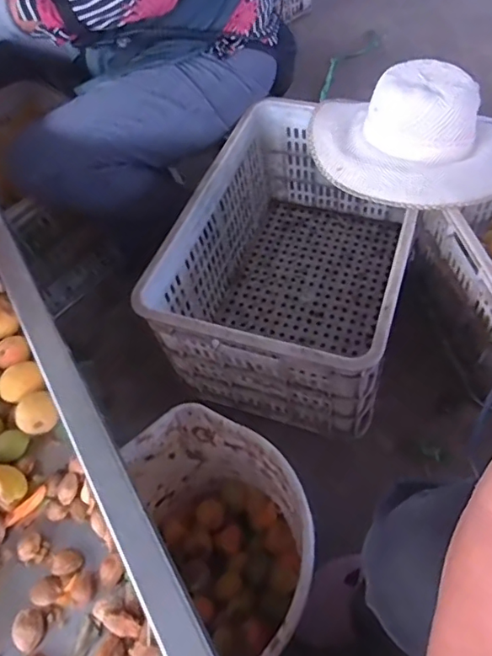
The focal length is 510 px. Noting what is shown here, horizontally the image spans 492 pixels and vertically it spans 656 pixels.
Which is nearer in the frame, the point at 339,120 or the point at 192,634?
the point at 192,634

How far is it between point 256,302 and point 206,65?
456 millimetres

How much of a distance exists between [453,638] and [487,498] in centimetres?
6.9

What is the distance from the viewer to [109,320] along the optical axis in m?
1.101

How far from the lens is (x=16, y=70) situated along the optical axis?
1.209 meters

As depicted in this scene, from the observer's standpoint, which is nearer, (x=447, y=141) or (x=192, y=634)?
(x=192, y=634)

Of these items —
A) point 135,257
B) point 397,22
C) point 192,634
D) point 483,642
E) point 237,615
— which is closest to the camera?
point 483,642

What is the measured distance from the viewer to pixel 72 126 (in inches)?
30.40

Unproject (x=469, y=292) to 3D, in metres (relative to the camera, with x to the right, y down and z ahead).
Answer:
(0.356, -0.057, 0.780)

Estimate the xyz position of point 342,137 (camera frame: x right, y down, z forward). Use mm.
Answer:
(173, -343, 871)

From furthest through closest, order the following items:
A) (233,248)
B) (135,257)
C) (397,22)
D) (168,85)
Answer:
(397,22) → (135,257) → (233,248) → (168,85)

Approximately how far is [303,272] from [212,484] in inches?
18.53

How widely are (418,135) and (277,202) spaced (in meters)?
0.443

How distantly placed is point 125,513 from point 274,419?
52.3 cm

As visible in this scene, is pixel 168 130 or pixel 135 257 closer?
pixel 168 130

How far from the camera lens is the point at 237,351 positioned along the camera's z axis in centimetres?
75.0

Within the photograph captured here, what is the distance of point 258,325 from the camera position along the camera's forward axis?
3.316 feet

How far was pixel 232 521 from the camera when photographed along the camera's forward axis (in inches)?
30.12

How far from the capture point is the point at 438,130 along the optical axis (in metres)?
0.756

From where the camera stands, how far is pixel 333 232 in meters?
1.113

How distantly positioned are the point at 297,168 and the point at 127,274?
44.8 cm

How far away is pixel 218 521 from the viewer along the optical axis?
2.486 ft

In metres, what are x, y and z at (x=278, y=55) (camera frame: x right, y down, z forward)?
(0.062, -0.530, 0.932)
